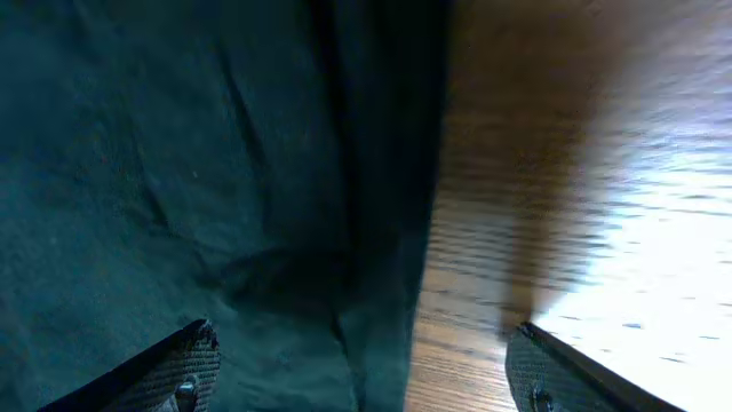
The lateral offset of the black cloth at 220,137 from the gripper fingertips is 3.6 cm left.
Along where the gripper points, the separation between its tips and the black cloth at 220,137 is 2.1 cm.
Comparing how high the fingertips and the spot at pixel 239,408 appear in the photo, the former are higher.
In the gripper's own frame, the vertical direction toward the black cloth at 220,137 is up.
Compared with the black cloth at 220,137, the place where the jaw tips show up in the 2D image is lower.
